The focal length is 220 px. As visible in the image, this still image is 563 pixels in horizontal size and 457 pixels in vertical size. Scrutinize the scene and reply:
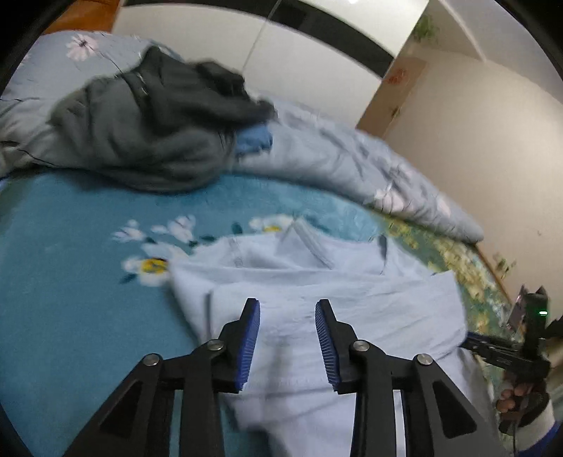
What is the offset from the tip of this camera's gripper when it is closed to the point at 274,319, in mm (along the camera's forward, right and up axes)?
(16, -7, -15)

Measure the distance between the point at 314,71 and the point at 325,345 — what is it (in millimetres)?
1699

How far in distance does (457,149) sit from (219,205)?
2.56m

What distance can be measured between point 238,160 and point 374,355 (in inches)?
11.37

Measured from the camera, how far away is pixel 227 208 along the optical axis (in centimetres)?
24.2

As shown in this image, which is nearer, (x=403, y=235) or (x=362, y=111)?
(x=403, y=235)

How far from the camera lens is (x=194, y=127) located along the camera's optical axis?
0.21 metres

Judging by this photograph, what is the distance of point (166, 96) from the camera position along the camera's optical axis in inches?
6.72

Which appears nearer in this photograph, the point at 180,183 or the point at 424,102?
the point at 180,183

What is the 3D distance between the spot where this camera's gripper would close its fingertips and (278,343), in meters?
0.03

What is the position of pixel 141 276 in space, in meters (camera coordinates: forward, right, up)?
(0.147, -0.116, -0.023)

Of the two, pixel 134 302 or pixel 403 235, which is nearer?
pixel 134 302

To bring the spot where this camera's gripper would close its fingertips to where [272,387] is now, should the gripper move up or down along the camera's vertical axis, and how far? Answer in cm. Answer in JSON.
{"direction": "down", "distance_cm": 5.3}

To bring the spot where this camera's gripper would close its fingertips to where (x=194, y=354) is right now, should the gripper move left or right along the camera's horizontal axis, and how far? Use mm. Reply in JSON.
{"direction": "left", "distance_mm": 33}

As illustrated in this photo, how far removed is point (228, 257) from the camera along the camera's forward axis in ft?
0.59

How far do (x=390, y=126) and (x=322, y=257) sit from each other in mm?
3122

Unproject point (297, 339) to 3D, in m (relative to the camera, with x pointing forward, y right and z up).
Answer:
(0.144, 0.009, -0.065)

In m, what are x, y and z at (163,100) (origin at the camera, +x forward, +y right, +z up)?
(0.166, -0.132, 0.161)

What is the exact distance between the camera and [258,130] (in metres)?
0.30

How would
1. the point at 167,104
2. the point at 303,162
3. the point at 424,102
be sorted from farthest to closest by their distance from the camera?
the point at 424,102 > the point at 303,162 > the point at 167,104

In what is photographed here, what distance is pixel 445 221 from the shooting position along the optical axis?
502mm

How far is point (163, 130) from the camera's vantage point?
0.588 ft

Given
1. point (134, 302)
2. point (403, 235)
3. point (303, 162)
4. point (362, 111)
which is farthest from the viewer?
point (362, 111)

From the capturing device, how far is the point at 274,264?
184 millimetres

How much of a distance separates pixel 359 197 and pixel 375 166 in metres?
0.16

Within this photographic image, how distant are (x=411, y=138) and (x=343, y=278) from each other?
283.9 centimetres

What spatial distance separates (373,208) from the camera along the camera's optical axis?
405 mm
